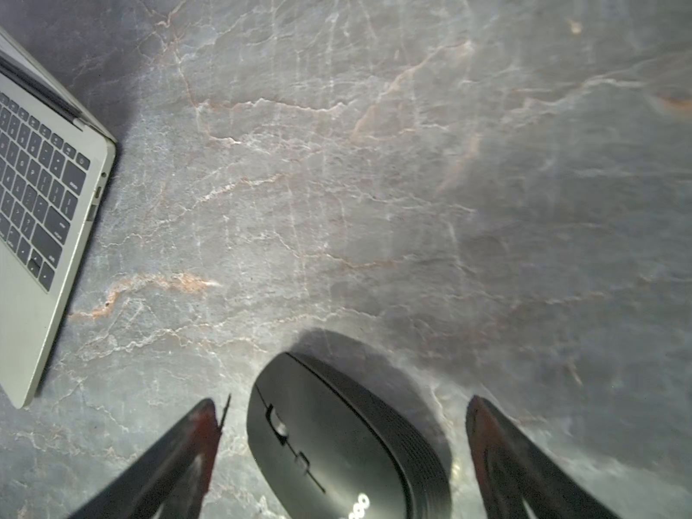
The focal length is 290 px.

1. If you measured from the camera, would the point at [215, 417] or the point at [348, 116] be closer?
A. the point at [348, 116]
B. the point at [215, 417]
B
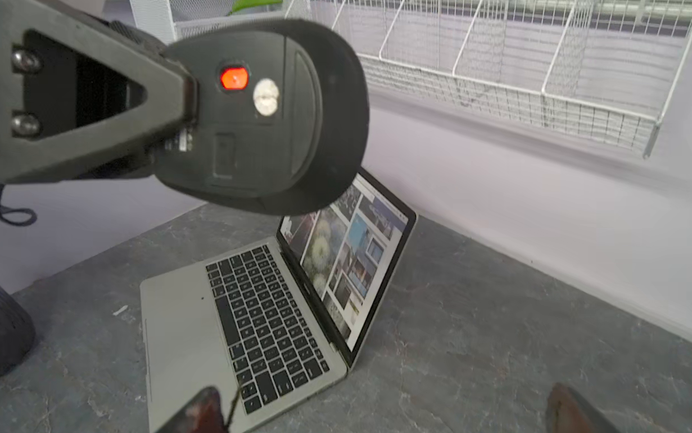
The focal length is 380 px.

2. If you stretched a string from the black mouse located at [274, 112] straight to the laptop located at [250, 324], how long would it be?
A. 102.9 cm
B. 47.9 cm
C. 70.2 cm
B
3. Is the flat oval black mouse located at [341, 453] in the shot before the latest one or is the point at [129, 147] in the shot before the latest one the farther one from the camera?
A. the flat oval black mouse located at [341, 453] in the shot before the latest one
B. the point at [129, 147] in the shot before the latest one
B
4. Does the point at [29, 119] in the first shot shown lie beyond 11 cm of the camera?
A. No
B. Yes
B
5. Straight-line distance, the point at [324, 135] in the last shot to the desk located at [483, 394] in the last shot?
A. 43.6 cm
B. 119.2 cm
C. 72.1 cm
A
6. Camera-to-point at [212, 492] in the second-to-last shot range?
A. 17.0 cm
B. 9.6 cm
A
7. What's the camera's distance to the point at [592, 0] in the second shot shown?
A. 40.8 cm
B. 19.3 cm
A
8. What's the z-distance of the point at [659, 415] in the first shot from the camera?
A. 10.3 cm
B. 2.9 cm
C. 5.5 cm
A
